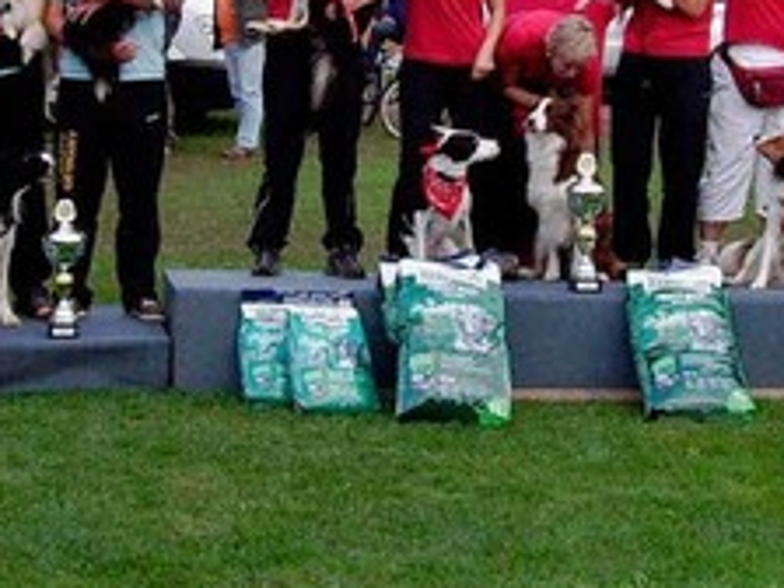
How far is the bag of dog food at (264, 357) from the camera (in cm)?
683.6
